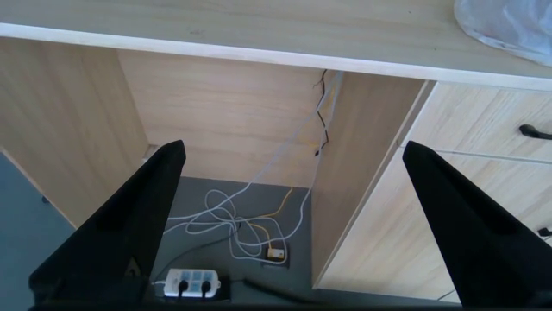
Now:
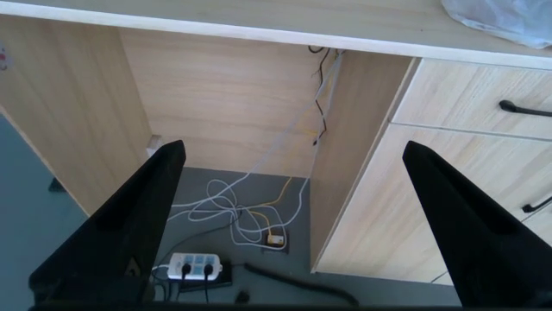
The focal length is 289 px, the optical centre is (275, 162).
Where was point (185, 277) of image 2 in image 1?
[181, 295]
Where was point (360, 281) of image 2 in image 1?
[364, 297]
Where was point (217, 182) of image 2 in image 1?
[216, 193]
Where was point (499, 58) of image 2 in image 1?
[523, 81]
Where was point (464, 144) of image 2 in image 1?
[479, 168]
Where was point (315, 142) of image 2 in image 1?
[317, 153]
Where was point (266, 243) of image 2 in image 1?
[266, 257]
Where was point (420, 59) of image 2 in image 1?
[434, 82]
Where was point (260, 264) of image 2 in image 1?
[260, 280]
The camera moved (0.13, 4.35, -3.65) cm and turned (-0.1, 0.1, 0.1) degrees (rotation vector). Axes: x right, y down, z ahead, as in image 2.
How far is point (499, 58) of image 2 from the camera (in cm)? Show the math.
Same point in image 1: (523, 81)
Lens distortion: small
Corrected for the turn = (523, 81) rotated by (0.1, -0.1, -0.1) degrees = (522, 80)
Shift in x = 522 − 499 = 23 px
Pixels from centre = 522 − 275 = 247 px
Depth = (focal length × move right − pixels from centre × move ahead) ÷ shift = (289 × 0.13 − 247 × (-3.65)) ÷ 23 = (37.57 − (-901.55)) ÷ 23 = 939.12 ÷ 23 = 40.8 cm
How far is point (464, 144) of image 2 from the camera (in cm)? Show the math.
Same point in image 1: (479, 168)
Lens distortion: small
Corrected for the turn = (479, 168) rotated by (0.1, -0.1, -0.1) degrees = (478, 167)
Shift in y = 167 − 144 = 23 px
Pixels from centre = 167 − 162 = 5 px
Depth = (focal length × move down − pixels from centre × move ahead) ÷ shift = (289 × 4.35 − 5 × (-3.65)) ÷ 23 = (1257.15 − (-18.25)) ÷ 23 = 1275.4 ÷ 23 = 55.5 cm
